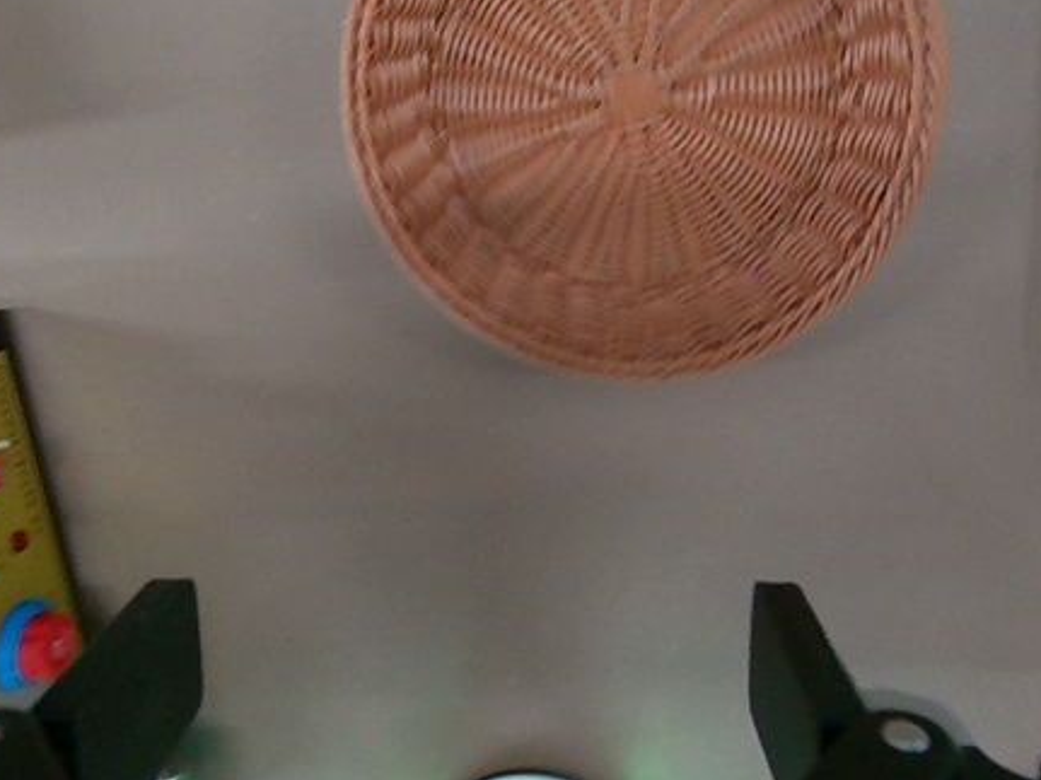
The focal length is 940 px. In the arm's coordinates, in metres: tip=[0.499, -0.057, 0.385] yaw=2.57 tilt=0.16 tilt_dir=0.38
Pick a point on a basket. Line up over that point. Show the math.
Basket: pixel (643, 102)
Where the gripper would land: (588, 193)
Offset right in the picture ≈ 0.030 m
Offset up in the picture ≈ 0.049 m
Picture right, in the arm's axes = (cos(yaw), sin(yaw)) = (cos(2.57), sin(2.57)) = (-0.841, 0.541)
Picture up, in the arm's axes = (-sin(yaw), cos(yaw)) = (-0.541, -0.841)
Move = offset right × picture right + offset up × picture up = 0.030 × (-0.841, 0.541) + 0.049 × (-0.541, -0.841) = (-0.052, -0.025) m
Goal = tip + move = (0.499, -0.057) + (-0.052, -0.025) = (0.447, -0.082) m
Length of the move = √((-0.052)² + (-0.025)²) = 0.058 m
Lined up before moving (within 0.02 m)? 0.058 ≥ 0.02, so no
